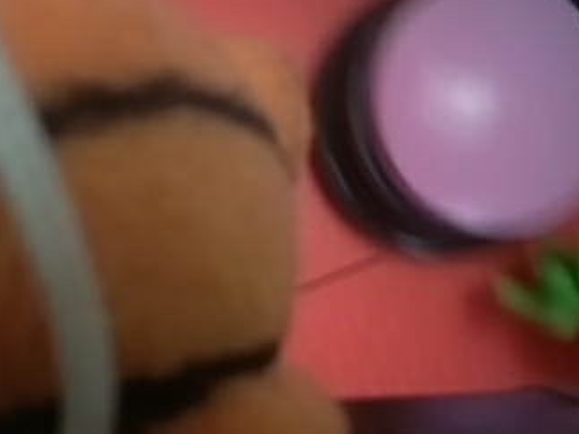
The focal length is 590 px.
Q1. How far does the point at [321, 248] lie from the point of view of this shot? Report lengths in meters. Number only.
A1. 0.193

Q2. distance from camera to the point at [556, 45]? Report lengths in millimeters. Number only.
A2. 171

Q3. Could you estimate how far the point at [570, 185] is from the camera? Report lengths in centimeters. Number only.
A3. 17.1

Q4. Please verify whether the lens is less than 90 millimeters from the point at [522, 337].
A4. No

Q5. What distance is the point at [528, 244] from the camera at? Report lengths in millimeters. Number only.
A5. 211

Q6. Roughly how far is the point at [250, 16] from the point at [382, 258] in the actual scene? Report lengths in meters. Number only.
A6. 0.087

